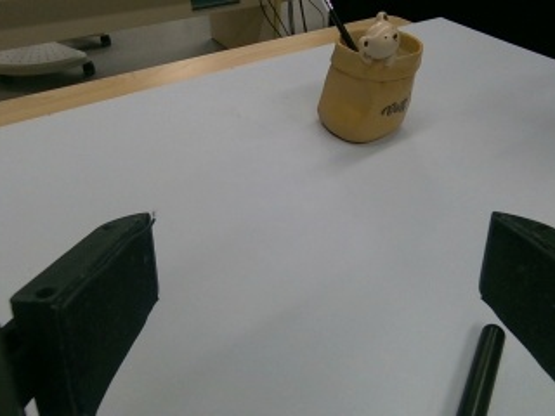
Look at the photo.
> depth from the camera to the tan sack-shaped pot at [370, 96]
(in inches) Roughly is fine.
It's roughly 12 in from the lens.
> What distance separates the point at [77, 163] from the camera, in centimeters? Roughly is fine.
31 cm from the camera.
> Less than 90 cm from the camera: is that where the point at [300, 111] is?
Yep.
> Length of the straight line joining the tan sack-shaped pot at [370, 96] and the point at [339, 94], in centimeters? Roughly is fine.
Just about 3 cm.
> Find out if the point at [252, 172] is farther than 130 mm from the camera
Yep.
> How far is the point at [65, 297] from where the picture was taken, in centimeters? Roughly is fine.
Roughly 6 cm.
